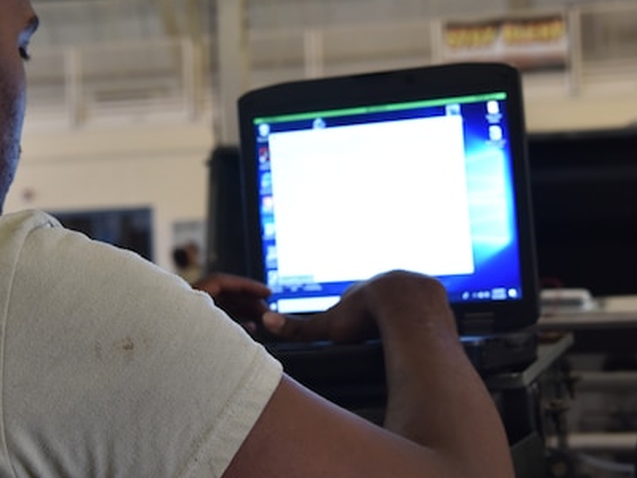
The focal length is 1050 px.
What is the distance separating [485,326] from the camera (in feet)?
3.88

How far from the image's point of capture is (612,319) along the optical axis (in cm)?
167

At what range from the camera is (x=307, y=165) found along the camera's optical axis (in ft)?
4.29

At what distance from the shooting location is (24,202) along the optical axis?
31.9 feet

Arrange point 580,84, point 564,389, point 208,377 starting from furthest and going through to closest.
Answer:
point 580,84, point 564,389, point 208,377

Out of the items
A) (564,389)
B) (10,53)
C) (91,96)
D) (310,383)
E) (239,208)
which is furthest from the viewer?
(91,96)

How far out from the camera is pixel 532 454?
104 cm

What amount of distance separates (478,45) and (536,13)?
55 cm

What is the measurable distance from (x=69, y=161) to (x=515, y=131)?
870 cm

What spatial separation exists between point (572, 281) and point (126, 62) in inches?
408

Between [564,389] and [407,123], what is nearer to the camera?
[407,123]

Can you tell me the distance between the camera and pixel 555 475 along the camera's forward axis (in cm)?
116

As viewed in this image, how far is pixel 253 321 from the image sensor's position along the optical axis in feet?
3.64

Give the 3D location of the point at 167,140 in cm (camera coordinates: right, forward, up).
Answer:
(-136, 942, 89)

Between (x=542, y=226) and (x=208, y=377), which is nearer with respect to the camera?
(x=208, y=377)

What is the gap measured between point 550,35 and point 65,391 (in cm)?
866

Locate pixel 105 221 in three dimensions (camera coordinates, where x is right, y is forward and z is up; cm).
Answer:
(-191, 944, 16)

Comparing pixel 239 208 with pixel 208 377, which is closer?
pixel 208 377

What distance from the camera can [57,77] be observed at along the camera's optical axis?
11.4 metres

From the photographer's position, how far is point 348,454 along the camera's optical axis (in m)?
0.62

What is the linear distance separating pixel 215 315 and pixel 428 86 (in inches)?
27.4

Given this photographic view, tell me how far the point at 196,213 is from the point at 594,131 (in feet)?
24.5

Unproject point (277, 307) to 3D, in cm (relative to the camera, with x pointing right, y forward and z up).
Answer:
(-5, 133, -9)
